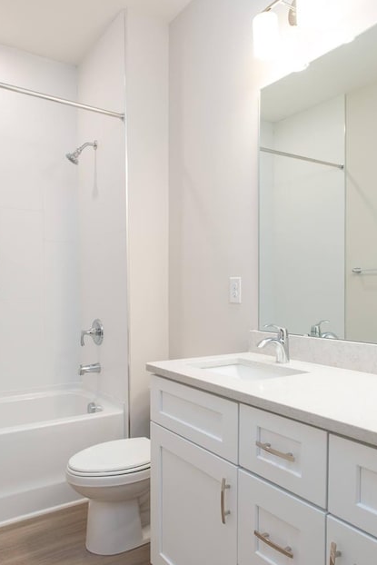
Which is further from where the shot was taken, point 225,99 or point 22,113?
point 22,113

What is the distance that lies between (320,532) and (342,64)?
57.8 inches

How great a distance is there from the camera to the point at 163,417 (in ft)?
4.87

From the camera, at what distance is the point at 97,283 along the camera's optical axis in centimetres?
276

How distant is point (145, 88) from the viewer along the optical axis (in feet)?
8.23

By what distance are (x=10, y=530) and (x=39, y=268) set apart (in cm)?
159

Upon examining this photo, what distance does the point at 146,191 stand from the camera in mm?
2489

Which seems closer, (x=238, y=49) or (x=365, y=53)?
(x=365, y=53)

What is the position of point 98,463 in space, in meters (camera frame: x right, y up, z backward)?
(-0.38, -0.78, -1.77)

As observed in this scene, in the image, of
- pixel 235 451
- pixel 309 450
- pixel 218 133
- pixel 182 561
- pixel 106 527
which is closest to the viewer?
pixel 309 450

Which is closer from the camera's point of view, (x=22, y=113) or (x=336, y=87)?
(x=336, y=87)

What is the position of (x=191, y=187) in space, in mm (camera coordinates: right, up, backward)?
(15, 500, -2342)

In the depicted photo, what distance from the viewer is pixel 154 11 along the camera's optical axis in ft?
8.15

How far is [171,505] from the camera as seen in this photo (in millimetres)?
1423

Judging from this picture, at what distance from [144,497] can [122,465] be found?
65 cm

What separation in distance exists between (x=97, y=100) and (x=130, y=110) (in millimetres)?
464

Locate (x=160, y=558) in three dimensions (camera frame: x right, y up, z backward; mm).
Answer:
(-102, -1000, -1470)

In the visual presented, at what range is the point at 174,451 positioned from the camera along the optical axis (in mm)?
1400

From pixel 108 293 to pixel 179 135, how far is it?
1.00 m

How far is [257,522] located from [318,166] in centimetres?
125

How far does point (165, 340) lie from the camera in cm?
252

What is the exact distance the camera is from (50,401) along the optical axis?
9.24 ft

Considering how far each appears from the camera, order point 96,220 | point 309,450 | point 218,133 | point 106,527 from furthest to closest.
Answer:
point 96,220
point 218,133
point 106,527
point 309,450
